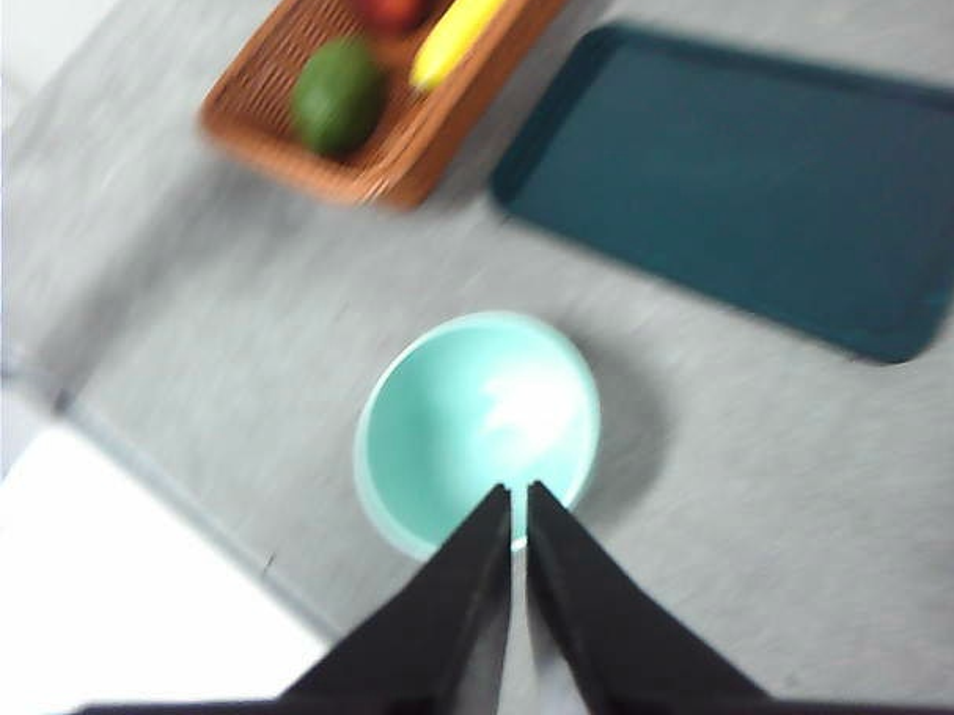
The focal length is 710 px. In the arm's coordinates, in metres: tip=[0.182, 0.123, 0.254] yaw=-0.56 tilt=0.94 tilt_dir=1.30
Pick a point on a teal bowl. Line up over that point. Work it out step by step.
Teal bowl: at (477, 429)
Spot straight below the gripper: (706, 650)
Gap right in the image ≈ -0.108 m
Gap up in the image ≈ 0.113 m
Image right, in the arm's axes = (cos(yaw), sin(yaw)) = (cos(-0.56), sin(-0.56)) = (0.847, -0.531)
Image up, in the arm's axes = (-sin(yaw), cos(yaw)) = (0.531, 0.847)
Move = gap right × image right + gap up × image up = -0.108 × (0.847, -0.531) + 0.113 × (0.531, 0.847) = (-0.031, 0.153) m
Goal = tip + move = (0.182, 0.123) + (-0.031, 0.153) = (0.151, 0.276) m
Length of the move = √((-0.031)² + 0.153²) = 0.156 m
Already lined up (within 0.02 m)? 0.156 ≥ 0.02, so no
